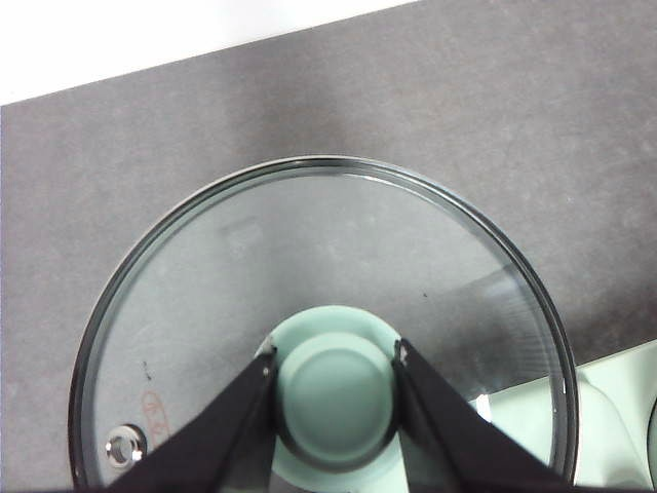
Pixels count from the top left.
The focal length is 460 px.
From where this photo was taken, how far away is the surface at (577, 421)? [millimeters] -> 144 mm
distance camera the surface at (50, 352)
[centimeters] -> 37.5 cm
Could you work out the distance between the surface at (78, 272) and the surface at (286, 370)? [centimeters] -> 35.7 cm
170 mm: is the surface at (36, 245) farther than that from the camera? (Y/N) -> Y
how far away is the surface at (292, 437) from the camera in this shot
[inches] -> 4.0 in
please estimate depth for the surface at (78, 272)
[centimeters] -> 39.5 cm
